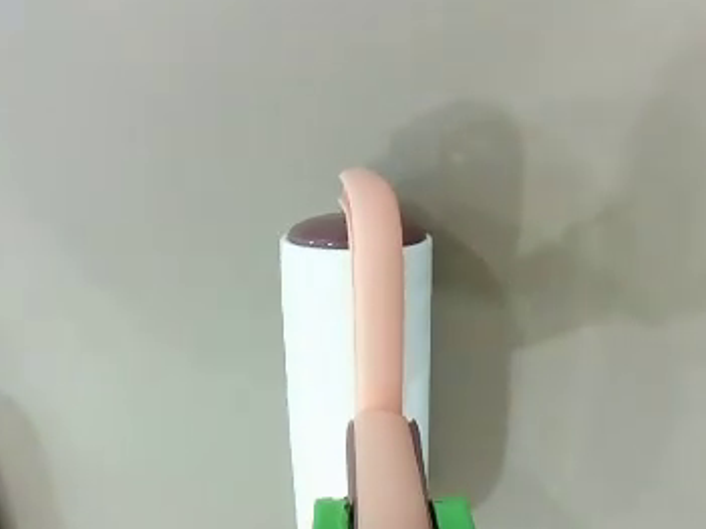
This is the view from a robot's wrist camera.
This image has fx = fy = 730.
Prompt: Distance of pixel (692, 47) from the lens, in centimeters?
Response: 17.9 centimeters.

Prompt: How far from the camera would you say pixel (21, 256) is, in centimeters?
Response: 33.9 centimeters.

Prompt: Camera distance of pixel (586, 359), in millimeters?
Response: 211 millimeters.

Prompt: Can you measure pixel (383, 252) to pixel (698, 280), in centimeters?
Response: 9.3 centimeters.

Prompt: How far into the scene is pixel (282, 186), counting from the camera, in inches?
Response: 10.0 inches.

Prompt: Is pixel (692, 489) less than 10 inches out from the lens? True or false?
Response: True.

